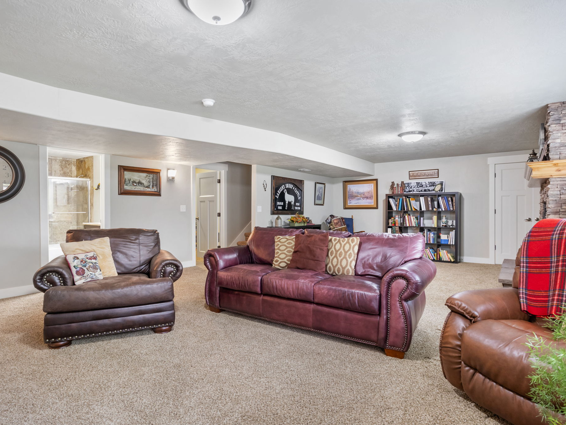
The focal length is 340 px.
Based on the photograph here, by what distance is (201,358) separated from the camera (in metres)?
2.43

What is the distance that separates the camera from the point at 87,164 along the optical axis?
20.9ft

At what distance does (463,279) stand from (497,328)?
13.0 feet

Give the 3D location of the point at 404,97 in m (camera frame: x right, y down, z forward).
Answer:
(1.24, -1.18, 3.49)

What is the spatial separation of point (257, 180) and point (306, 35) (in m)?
4.23

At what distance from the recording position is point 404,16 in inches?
81.1

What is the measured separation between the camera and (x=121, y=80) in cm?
291

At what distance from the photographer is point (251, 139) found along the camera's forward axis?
4.62m

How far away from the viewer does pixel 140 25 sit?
82.3 inches

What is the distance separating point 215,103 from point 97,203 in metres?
3.81

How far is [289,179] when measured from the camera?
279 inches

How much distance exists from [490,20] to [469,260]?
596 centimetres

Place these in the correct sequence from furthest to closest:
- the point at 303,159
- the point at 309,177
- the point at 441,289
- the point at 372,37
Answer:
1. the point at 309,177
2. the point at 303,159
3. the point at 441,289
4. the point at 372,37

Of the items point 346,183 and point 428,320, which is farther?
point 346,183

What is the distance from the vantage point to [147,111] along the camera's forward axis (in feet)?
11.9

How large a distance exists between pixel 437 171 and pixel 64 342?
721cm

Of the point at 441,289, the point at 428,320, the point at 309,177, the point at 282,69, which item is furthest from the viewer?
the point at 309,177

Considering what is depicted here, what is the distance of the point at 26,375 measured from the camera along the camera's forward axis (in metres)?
2.14

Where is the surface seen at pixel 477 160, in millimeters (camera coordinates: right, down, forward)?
(3927, -1054, 6914)

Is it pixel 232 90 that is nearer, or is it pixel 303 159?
pixel 232 90

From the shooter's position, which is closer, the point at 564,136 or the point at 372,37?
the point at 372,37

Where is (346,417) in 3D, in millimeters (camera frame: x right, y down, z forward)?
(330, 1070, 1763)

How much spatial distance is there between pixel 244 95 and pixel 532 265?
272 centimetres
